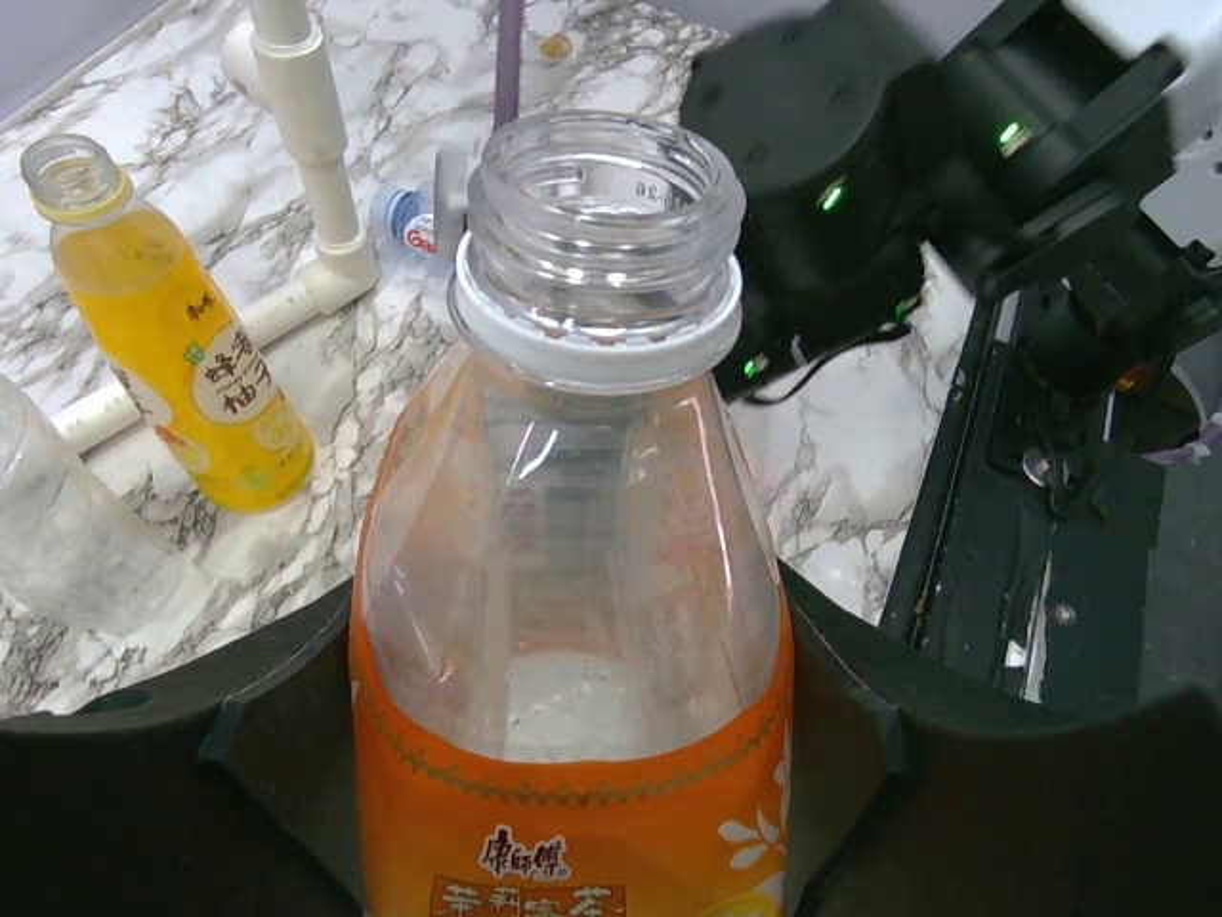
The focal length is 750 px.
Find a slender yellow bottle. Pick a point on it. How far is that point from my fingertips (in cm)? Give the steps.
Where the fingertips would meet: at (583, 562), depth ≈ 14.9 cm
Slender yellow bottle: at (180, 362), depth ≈ 31.5 cm
Ahead = object depth − fingertip depth = 31.5 − 14.9 = 16.6 cm
Right of the fingertips ≈ -17.9 cm
Down from the fingertips ≈ -6.4 cm
Distance = √(ahead² + right² + down²) = √(16.6² + (-17.9)² + (-6.4)²) = 25.2 cm
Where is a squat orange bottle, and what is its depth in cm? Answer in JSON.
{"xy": [573, 633], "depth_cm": 8.5}
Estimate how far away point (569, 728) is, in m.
0.08
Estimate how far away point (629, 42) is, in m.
0.67
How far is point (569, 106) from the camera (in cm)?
61.9
